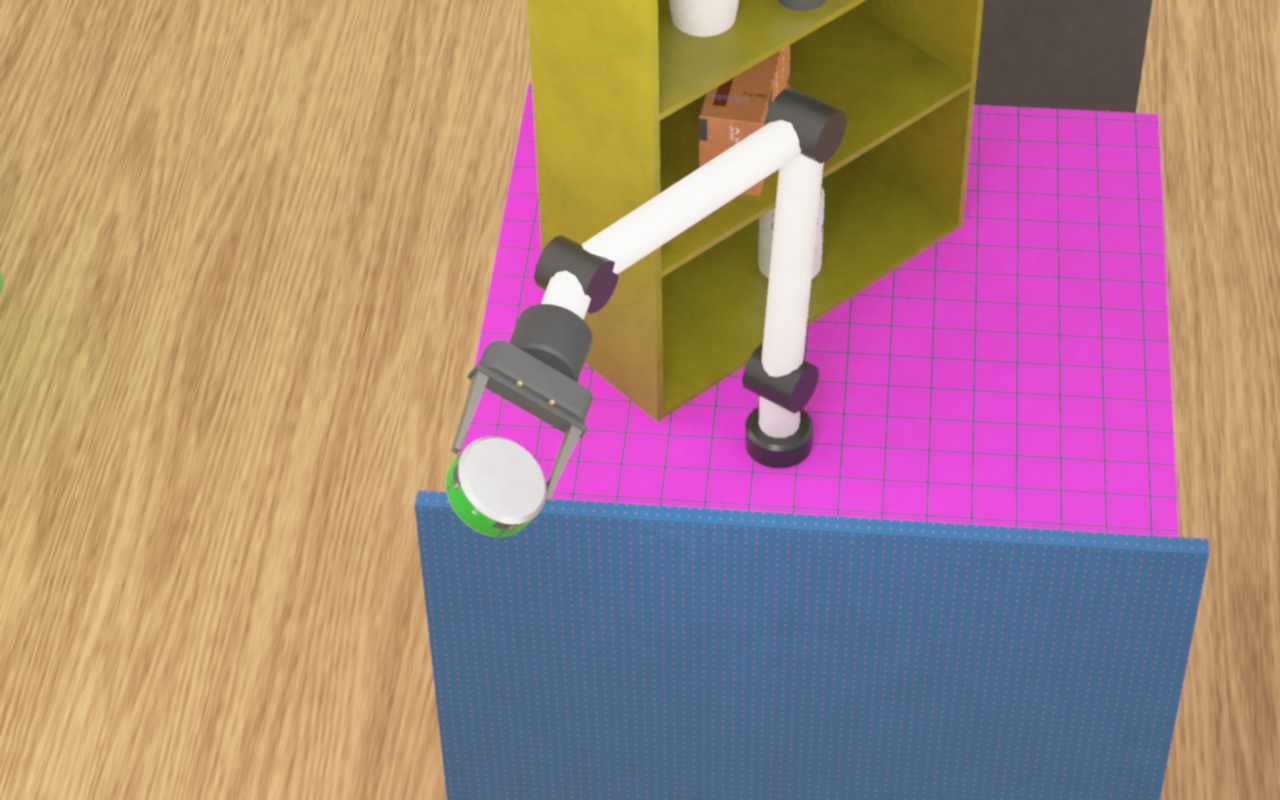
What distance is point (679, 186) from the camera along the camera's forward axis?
2626mm

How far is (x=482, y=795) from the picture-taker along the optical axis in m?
3.09

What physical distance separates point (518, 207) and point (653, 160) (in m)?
0.53

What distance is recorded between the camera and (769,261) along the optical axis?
3088 millimetres

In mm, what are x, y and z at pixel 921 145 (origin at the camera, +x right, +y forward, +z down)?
(315, 3153, -285)

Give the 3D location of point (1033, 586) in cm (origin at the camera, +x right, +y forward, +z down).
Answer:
(38.4, 274.7, 18.2)

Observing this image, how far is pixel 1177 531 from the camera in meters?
2.86

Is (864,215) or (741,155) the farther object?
(864,215)

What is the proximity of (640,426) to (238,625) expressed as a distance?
1.13 metres

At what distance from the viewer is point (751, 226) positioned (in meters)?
3.18

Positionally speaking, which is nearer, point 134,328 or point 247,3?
point 134,328

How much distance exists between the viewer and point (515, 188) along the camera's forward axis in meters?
3.24

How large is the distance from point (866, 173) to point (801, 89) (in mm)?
243

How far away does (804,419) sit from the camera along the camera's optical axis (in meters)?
2.93

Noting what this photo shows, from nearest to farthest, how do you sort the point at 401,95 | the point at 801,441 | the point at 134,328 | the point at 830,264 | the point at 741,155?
the point at 741,155 < the point at 801,441 < the point at 830,264 < the point at 134,328 < the point at 401,95

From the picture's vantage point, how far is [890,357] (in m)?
3.04

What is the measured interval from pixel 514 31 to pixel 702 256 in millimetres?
1759

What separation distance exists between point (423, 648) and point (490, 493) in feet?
4.90

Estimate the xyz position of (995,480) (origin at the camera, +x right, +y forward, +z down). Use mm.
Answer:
(368, 2914, 83)

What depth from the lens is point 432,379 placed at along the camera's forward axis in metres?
4.24

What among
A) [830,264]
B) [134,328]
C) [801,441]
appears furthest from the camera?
[134,328]

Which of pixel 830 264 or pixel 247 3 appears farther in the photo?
pixel 247 3

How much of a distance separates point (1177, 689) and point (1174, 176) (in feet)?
6.04
